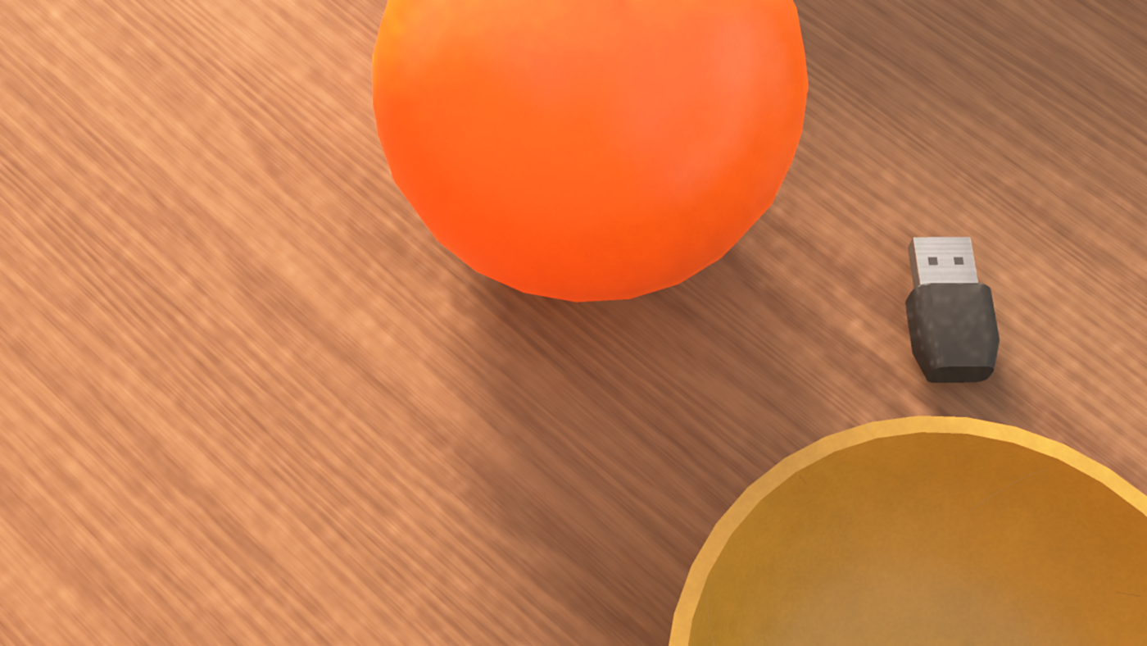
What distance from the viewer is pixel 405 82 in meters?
0.233

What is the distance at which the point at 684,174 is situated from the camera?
0.226 meters

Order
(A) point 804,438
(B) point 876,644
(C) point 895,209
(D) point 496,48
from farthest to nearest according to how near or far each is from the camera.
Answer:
(C) point 895,209
(A) point 804,438
(B) point 876,644
(D) point 496,48

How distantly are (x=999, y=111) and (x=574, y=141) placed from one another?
126mm

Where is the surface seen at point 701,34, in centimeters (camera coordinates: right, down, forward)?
(2.1, -4.7, 22.3)

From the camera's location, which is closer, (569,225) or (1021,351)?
(569,225)

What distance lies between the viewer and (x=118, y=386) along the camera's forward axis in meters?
0.268

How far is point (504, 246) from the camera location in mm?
236

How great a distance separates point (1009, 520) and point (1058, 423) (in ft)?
0.111

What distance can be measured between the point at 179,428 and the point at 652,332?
0.094m

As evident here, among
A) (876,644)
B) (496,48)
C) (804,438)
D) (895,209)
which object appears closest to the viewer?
(496,48)

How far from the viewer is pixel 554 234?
0.757ft

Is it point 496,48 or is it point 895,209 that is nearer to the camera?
point 496,48

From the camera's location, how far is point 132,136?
0.961 ft

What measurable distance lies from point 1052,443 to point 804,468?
0.142ft

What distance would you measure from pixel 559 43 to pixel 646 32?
1.4cm

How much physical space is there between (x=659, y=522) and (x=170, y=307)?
10.7 cm

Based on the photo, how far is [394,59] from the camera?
236mm

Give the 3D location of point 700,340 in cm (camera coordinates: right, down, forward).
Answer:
(2.5, 0.4, 27.6)

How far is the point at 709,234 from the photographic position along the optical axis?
0.238 meters

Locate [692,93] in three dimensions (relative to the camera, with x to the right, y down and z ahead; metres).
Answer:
(0.019, -0.037, 0.222)

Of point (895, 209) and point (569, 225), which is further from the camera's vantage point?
point (895, 209)

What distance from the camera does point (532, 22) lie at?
8.66 inches
